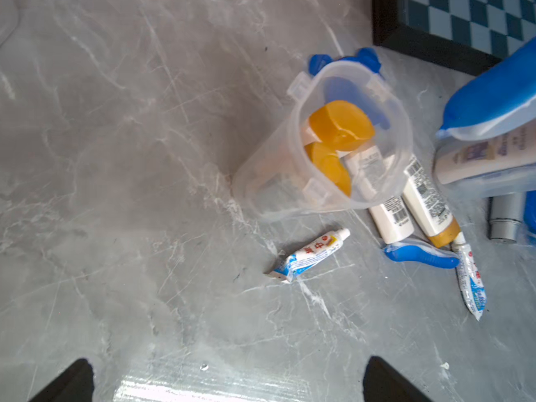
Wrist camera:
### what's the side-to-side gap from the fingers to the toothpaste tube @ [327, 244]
right: 4.0 in

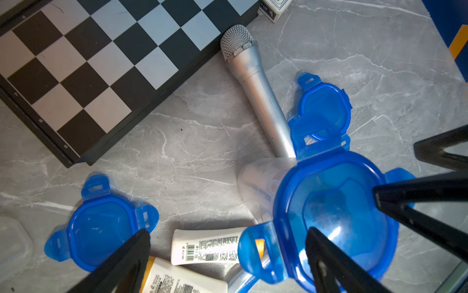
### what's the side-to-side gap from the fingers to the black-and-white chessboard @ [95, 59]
left: 5.9 in

